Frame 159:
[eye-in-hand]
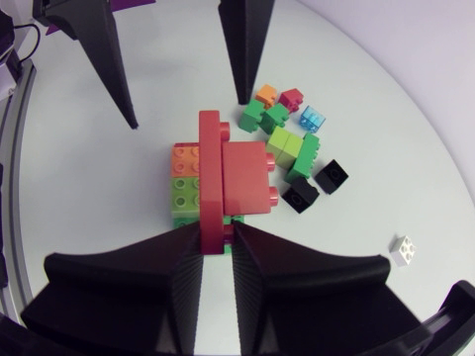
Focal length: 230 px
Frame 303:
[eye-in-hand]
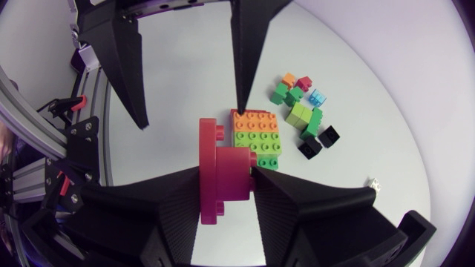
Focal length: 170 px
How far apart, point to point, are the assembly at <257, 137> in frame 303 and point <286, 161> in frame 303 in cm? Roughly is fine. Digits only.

9

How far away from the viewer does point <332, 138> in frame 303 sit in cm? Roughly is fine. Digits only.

28

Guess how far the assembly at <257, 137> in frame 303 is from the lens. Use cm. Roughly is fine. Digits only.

22

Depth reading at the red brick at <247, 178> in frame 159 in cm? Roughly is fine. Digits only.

12

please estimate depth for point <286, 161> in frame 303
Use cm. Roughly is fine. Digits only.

27

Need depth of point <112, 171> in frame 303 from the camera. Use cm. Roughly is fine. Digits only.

23

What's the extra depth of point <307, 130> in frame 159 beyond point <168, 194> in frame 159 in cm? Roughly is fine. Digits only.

8

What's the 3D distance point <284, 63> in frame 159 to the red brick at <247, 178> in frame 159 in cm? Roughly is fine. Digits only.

36

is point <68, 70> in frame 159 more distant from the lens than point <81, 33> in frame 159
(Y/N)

Y

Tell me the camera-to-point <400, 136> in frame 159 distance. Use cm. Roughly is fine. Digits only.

37

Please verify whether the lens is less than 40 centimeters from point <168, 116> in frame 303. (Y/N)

Y

